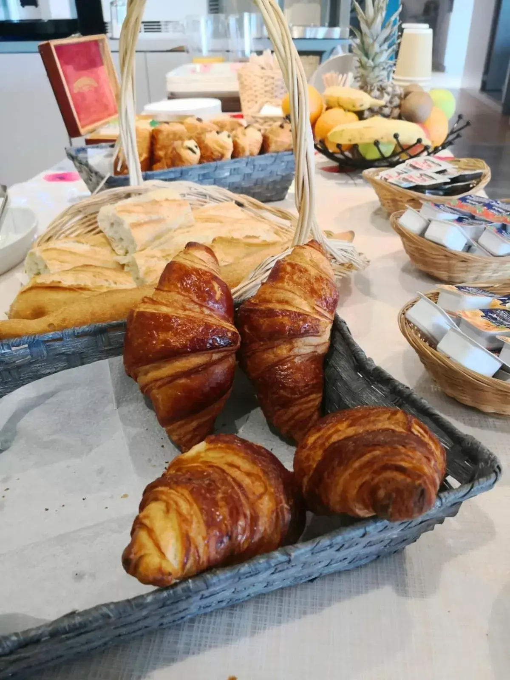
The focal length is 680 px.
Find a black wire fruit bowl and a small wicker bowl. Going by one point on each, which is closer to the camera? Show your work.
Black wire fruit bowl: at (398, 151), depth ≈ 111.0 cm
Small wicker bowl: at (415, 198), depth ≈ 93.0 cm
Depths: 93.0 < 111.0
Answer: small wicker bowl
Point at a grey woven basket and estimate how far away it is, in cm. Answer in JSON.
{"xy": [220, 173], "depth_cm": 97.0}
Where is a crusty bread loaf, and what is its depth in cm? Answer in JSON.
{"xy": [64, 290], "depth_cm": 70.4}
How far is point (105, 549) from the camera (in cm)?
54.6
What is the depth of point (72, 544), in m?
0.549
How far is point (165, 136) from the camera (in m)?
1.000
